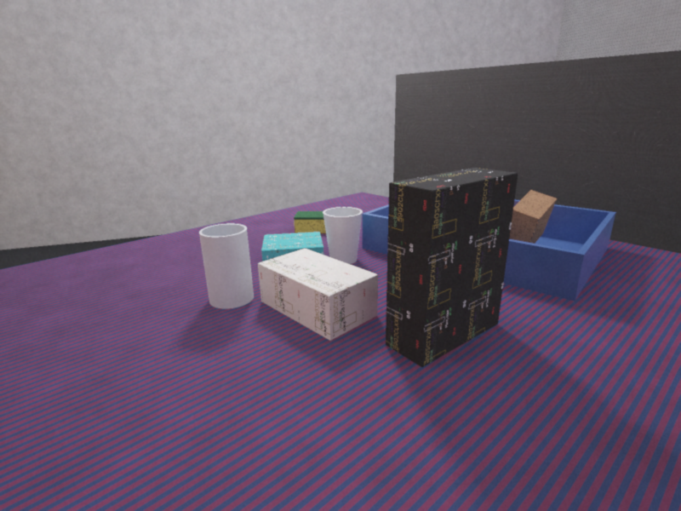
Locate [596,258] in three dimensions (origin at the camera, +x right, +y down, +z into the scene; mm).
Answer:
(448, 5, 708)

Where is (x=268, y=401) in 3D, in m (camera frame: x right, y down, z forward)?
(-0.074, 0.150, 0.415)

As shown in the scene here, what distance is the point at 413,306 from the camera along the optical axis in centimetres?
45.0

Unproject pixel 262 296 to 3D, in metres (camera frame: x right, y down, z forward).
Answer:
(-0.120, 0.063, 0.620)

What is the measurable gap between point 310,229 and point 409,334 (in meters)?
0.528

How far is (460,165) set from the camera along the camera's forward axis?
4.222ft

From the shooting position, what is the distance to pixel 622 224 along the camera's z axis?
999 mm

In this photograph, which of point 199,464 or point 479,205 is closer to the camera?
point 199,464

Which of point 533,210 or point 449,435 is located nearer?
point 449,435

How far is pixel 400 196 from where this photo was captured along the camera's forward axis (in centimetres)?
42.7

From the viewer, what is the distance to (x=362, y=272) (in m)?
0.564

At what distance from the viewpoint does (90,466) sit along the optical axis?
0.344 m

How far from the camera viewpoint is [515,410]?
397 millimetres

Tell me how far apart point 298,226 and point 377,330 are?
0.464 meters

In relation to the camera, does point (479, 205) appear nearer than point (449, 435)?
No

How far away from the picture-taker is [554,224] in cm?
86.6

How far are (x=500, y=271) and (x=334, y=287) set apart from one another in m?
0.213

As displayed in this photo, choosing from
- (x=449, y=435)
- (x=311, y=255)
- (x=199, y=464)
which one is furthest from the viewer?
(x=311, y=255)

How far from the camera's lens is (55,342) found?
0.528 meters

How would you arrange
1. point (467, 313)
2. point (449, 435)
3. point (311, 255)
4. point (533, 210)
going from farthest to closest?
point (533, 210)
point (311, 255)
point (467, 313)
point (449, 435)

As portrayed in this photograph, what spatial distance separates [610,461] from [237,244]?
0.487 metres

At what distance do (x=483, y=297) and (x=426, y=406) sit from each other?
17.1 centimetres

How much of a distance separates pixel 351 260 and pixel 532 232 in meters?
0.319
